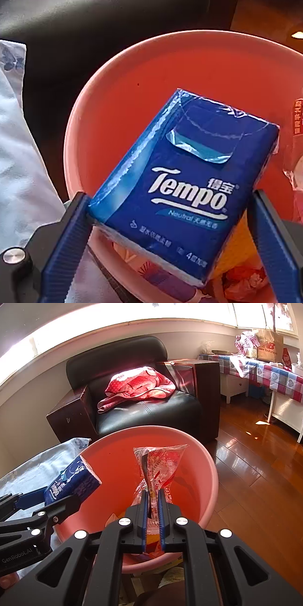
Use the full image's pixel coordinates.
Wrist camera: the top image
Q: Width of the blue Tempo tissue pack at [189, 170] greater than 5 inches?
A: no
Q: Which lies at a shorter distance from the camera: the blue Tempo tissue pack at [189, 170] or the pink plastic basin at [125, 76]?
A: the blue Tempo tissue pack
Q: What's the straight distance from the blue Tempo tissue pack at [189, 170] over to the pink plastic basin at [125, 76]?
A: 4.8 inches
